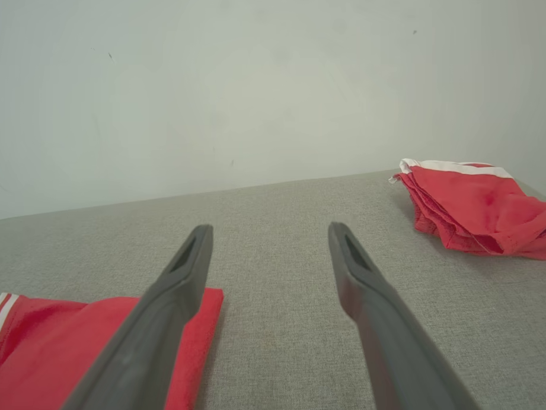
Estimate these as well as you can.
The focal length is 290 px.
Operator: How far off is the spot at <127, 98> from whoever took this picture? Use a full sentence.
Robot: The spot at <127, 98> has a depth from the camera of 61.3 centimeters.
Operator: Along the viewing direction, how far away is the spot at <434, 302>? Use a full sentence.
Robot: The range from the camera to the spot at <434, 302> is 23.8 centimeters.
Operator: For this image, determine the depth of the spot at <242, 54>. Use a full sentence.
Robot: The camera sees the spot at <242, 54> at a depth of 57.1 centimeters.
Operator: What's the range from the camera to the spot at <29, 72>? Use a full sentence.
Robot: The spot at <29, 72> lies at roughly 59.8 centimeters from the camera.
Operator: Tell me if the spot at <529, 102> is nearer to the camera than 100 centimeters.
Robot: Yes
